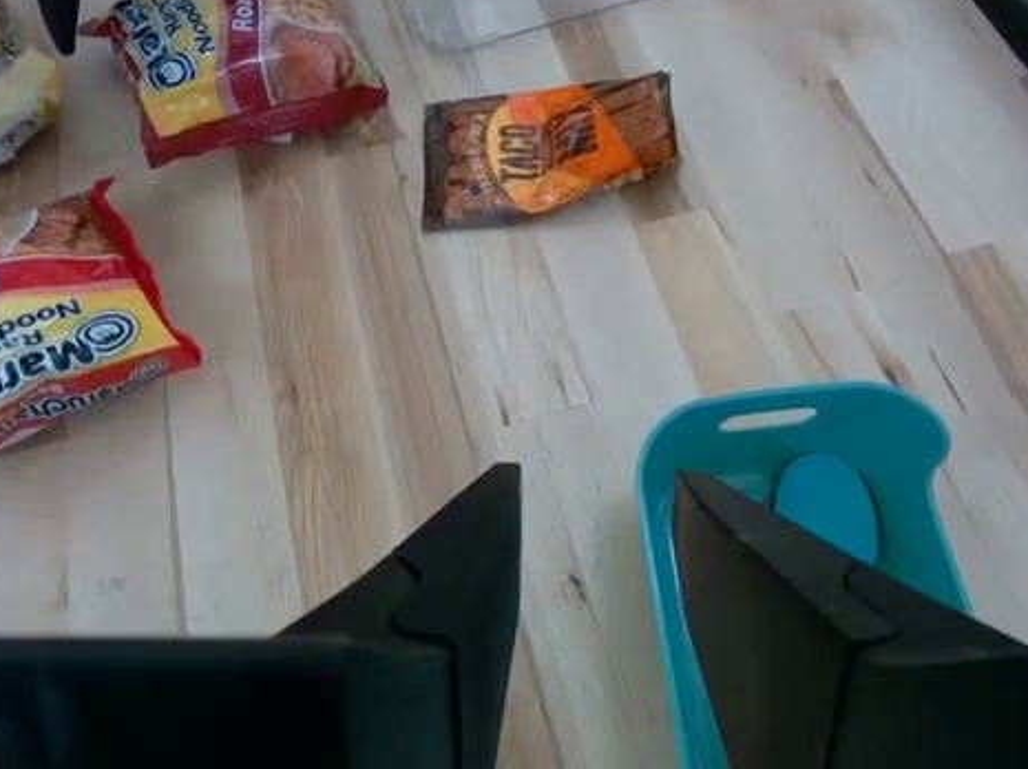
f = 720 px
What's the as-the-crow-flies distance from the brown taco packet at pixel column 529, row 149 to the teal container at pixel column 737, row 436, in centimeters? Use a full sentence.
The brown taco packet at pixel column 529, row 149 and the teal container at pixel column 737, row 436 sit about 17.7 centimeters from each other.
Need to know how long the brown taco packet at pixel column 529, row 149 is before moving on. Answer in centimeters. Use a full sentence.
The length of the brown taco packet at pixel column 529, row 149 is about 12.0 centimeters.
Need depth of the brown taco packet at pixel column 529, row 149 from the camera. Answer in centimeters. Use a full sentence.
From where the picture was taken, the brown taco packet at pixel column 529, row 149 is about 35.0 centimeters away.
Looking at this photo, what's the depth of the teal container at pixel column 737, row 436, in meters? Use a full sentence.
From the viewpoint of this photo, the teal container at pixel column 737, row 436 is 0.259 meters away.
